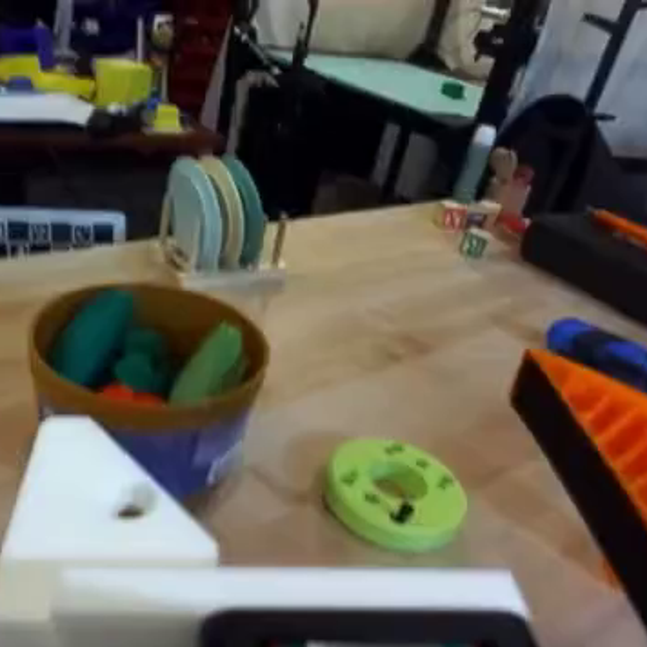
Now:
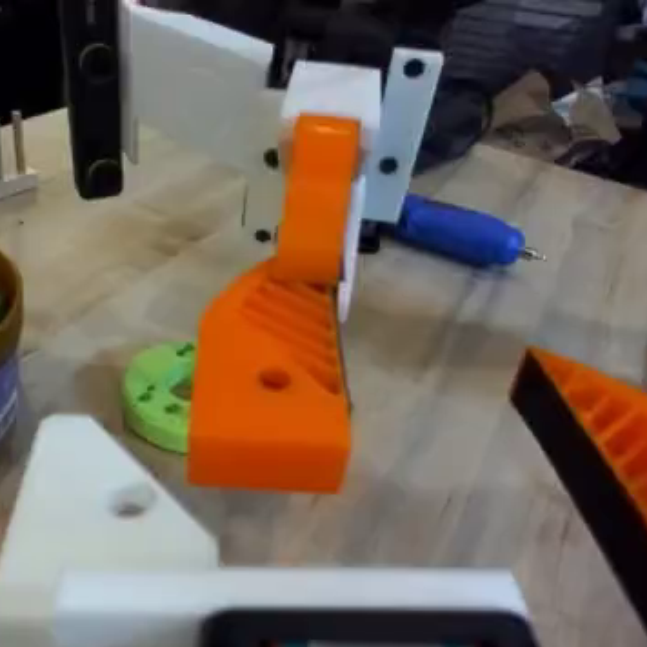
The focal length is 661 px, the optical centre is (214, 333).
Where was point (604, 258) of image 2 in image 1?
out of view
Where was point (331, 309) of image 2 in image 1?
hidden
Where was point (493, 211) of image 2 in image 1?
out of view
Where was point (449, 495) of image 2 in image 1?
out of view
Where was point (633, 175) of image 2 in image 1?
out of view
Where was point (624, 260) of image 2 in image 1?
out of view
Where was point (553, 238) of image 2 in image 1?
out of view
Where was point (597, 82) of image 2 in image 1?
out of view
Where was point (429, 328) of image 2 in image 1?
out of view
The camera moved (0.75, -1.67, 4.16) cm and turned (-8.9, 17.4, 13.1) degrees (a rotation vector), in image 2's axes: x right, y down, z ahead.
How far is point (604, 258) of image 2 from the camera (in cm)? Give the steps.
Same point in image 1: out of view, so can't triangulate
Estimated depth ≈ 66.1 cm
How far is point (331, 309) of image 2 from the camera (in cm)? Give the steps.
Same point in image 1: hidden, so can't triangulate
Estimated depth ≈ 19.3 cm
